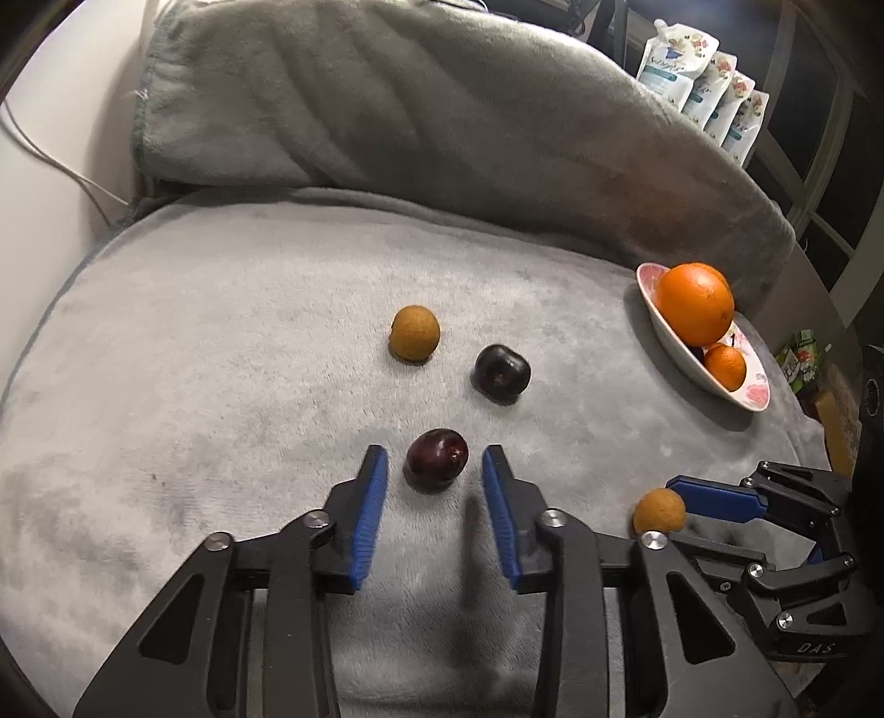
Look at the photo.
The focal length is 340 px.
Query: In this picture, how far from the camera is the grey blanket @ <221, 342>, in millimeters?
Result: 142
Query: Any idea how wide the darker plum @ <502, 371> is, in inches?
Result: 1.0
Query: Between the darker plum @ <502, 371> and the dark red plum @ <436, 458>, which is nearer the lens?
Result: dark red plum
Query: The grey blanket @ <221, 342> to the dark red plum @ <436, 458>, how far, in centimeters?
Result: 11.7
